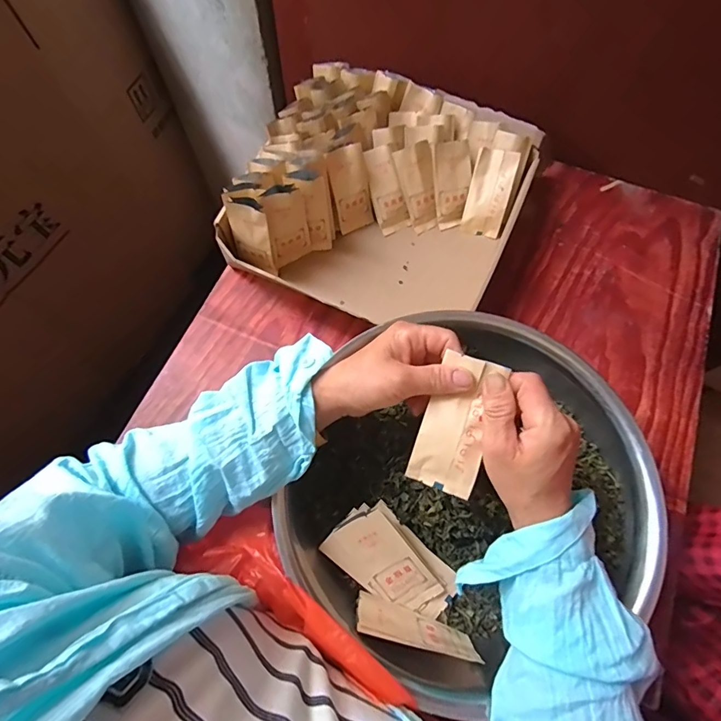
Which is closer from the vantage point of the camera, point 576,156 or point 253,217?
point 253,217

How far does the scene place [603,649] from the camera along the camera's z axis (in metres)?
0.287

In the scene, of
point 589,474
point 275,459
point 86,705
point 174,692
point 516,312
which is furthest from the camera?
point 516,312

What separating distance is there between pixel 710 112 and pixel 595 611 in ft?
2.294

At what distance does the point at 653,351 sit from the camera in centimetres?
53.5

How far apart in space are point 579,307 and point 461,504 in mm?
320

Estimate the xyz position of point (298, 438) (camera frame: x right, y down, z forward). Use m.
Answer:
(-0.050, 0.063, 0.349)

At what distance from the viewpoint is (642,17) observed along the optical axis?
0.584 meters

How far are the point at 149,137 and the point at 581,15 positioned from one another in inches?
29.60

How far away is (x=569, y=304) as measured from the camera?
1.838 ft

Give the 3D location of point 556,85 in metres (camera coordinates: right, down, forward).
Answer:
(0.296, -0.414, 0.651)

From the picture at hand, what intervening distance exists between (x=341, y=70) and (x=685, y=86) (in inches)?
19.20

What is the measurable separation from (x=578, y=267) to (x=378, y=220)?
0.905 ft

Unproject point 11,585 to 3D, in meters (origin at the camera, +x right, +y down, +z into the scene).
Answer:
(-0.178, 0.115, 0.221)

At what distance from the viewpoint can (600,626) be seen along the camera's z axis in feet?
0.959

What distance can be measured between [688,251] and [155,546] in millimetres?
714

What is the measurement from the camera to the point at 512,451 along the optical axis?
0.312 m

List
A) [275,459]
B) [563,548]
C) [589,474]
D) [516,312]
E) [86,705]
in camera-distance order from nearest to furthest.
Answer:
[86,705] < [563,548] < [275,459] < [589,474] < [516,312]

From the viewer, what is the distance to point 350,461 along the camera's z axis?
1.390 feet

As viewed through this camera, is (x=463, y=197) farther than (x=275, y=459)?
Yes

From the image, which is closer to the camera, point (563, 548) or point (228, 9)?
point (563, 548)

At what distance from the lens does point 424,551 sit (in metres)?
0.424

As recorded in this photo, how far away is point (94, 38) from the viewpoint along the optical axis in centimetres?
68.9
